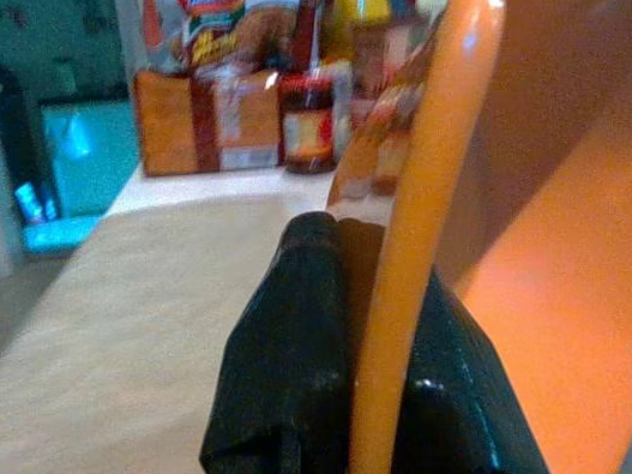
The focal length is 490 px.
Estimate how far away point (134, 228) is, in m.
0.400
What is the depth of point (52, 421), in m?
0.190
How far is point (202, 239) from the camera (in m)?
0.368
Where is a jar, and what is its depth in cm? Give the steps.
Pixel: (306, 93)
Edges: (305, 73), (308, 173)
Size in pixels = √((308 - 305)² + (173 - 73)²) = 100 px
Physical size ≈ 10.8 cm
Distance from the camera = focal length · physical size / size in pixels = 490 · 10.8 / 100 = 52.9 cm
